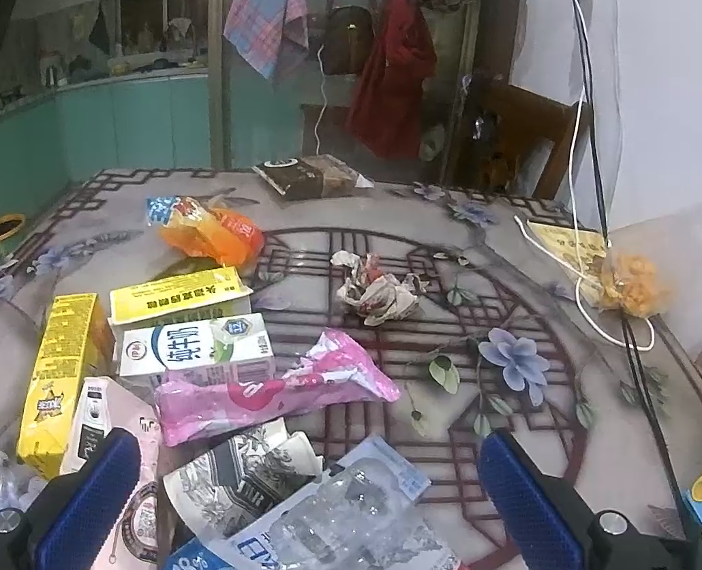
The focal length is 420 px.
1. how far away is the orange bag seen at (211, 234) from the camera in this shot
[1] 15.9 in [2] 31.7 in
1
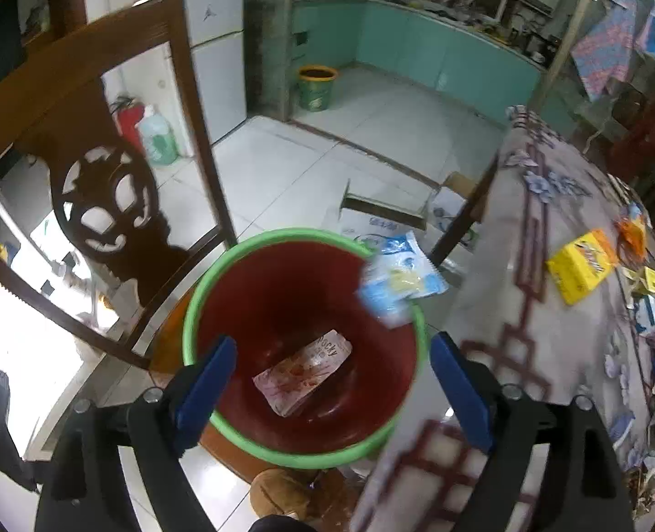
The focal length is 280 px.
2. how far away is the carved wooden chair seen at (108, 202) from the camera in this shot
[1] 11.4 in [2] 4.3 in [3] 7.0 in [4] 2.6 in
1
